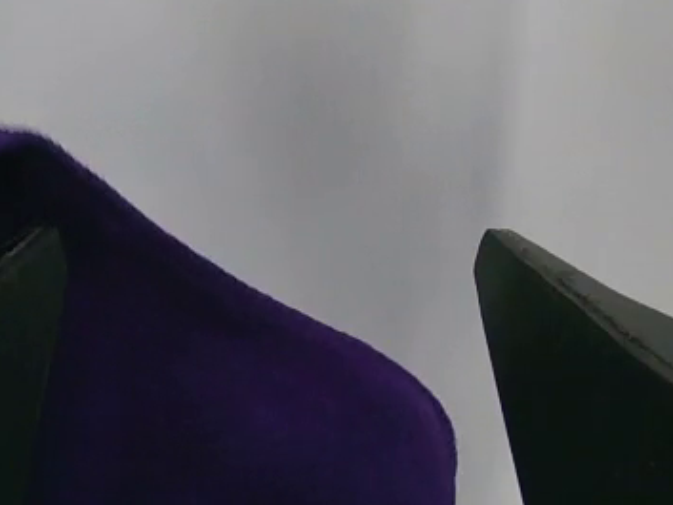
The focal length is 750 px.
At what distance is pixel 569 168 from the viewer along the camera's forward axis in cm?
31.5

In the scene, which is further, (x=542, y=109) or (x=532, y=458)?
(x=542, y=109)

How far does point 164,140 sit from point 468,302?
165mm

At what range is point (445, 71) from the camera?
33.3 cm

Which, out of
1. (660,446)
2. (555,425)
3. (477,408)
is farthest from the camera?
(477,408)

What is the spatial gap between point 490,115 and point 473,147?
16 millimetres

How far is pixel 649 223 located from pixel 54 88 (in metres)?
0.291

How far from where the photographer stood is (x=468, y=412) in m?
0.311

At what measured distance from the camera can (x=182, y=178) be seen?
35.7 centimetres

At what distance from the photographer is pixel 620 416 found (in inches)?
3.81

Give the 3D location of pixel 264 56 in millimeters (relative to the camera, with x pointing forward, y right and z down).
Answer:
(354, -35, -94)

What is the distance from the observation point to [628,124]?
312 mm

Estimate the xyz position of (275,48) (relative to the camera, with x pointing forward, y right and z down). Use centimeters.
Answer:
(35.4, -2.9, -9.7)

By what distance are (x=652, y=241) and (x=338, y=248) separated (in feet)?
0.415

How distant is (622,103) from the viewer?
31.4cm

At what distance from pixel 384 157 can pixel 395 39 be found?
55mm

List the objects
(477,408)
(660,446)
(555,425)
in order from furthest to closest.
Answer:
(477,408) > (555,425) > (660,446)

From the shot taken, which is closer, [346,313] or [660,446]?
[660,446]

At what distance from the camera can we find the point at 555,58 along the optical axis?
0.323m

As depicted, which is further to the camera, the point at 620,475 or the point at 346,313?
the point at 346,313

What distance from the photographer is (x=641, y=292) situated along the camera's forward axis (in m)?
0.302

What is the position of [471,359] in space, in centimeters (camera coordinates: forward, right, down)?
(31.4, 5.5, 4.4)

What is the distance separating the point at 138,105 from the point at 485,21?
170 mm
